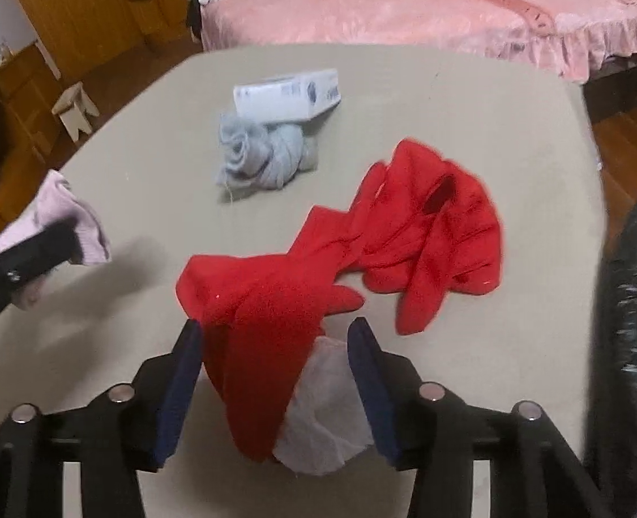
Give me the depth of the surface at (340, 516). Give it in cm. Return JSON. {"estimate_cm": 12.5}
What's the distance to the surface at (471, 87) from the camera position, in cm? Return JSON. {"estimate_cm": 29.0}
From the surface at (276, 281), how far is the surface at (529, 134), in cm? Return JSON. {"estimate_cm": 24.9}
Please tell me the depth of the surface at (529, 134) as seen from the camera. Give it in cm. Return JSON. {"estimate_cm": 24.1}
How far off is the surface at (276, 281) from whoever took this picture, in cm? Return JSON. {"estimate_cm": 13.6}
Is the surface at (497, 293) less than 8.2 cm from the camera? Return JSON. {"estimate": false}
